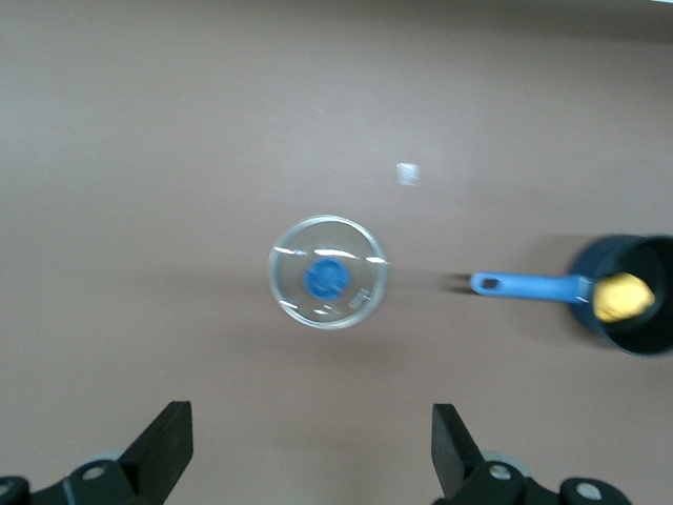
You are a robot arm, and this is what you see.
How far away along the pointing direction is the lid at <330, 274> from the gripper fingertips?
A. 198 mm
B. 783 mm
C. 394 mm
C
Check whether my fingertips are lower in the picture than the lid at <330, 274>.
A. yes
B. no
A
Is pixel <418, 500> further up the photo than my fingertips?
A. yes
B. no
B
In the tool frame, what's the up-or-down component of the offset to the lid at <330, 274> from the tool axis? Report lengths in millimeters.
up 5 mm
